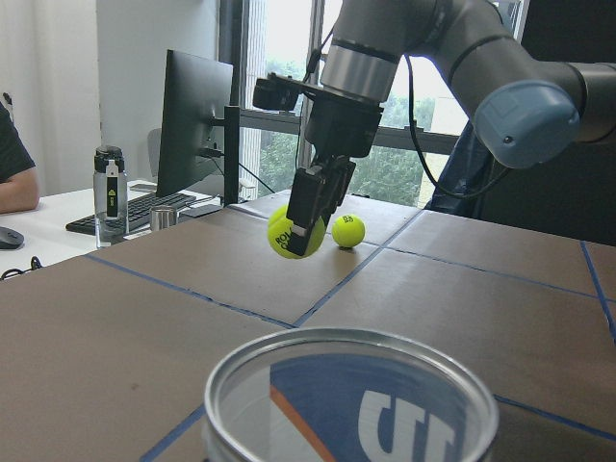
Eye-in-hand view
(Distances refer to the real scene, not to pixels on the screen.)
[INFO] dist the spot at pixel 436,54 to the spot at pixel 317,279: 0.41 meters
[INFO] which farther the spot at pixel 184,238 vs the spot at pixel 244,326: the spot at pixel 184,238
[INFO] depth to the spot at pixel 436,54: 0.44 meters
